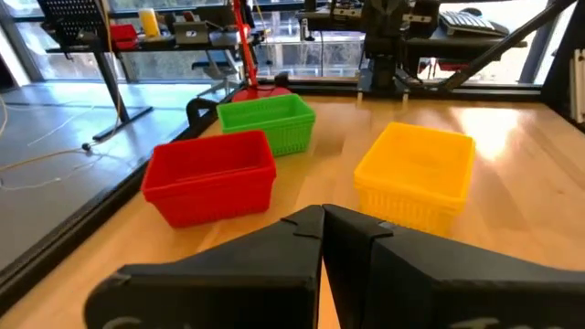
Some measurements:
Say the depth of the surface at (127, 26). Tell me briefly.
The camera depth at the surface at (127, 26) is 2.29 m.
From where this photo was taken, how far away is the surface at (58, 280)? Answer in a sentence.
From the lens, the surface at (58, 280) is about 0.32 m away.
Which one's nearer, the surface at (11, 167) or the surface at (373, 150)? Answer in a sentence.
Of the surface at (11, 167) and the surface at (373, 150), nearest the camera position is the surface at (373, 150).
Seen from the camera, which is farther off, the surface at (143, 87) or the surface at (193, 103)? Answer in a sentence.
Between the surface at (193, 103) and the surface at (143, 87), the one that lies farther from the camera is the surface at (143, 87).
